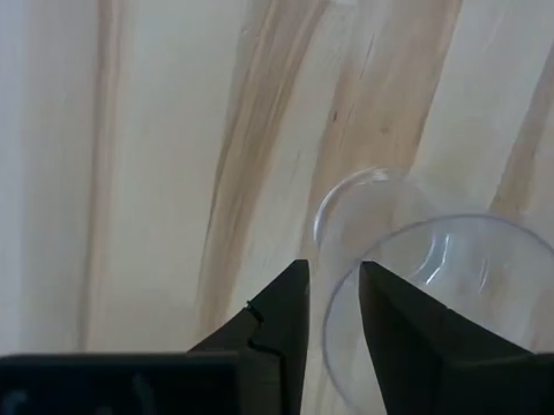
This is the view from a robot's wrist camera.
The camera sees the point at (380,131) at a depth of 0.165 m.
The point at (135,264) lies at roughly 0.187 m from the camera.
The distance separating the point at (334,259) and the point at (502,287) is roughly 0.092 m.
The point at (322,344) lies at roughly 0.198 m from the camera.
